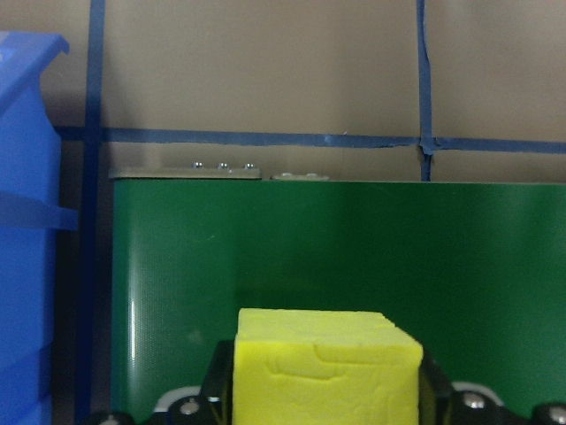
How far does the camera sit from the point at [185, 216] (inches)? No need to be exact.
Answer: 9in
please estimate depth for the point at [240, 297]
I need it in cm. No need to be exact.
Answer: 22cm
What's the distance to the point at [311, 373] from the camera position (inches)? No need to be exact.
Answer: 5in
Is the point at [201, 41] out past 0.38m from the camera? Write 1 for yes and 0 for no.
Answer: 0
